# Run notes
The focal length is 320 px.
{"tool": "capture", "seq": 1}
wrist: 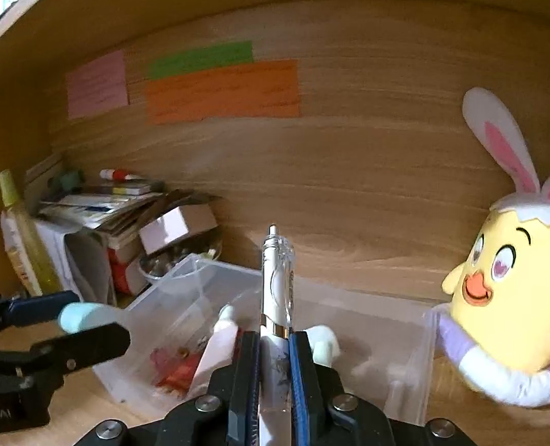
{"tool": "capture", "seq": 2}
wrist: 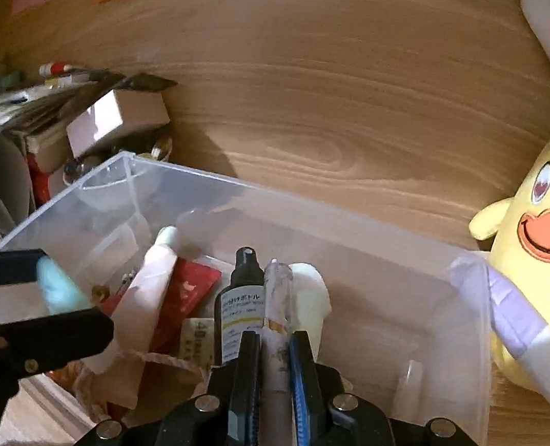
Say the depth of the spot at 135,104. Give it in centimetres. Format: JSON {"value_cm": 24.6}
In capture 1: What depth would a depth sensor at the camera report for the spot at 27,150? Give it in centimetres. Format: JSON {"value_cm": 42.9}
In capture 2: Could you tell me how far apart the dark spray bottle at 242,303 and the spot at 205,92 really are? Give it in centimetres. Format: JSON {"value_cm": 20.3}
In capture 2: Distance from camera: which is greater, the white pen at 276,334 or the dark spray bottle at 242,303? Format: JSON {"value": "dark spray bottle"}
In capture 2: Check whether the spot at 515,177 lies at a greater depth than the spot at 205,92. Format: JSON {"value": false}
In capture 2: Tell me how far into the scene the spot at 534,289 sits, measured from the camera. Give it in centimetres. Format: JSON {"value_cm": 12.3}
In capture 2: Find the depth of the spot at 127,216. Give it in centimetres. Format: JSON {"value_cm": 24.0}
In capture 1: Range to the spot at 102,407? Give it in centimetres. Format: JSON {"value_cm": 23.8}
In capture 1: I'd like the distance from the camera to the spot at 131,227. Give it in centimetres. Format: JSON {"value_cm": 37.3}
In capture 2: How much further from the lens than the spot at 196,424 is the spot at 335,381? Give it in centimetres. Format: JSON {"value_cm": 2.3}
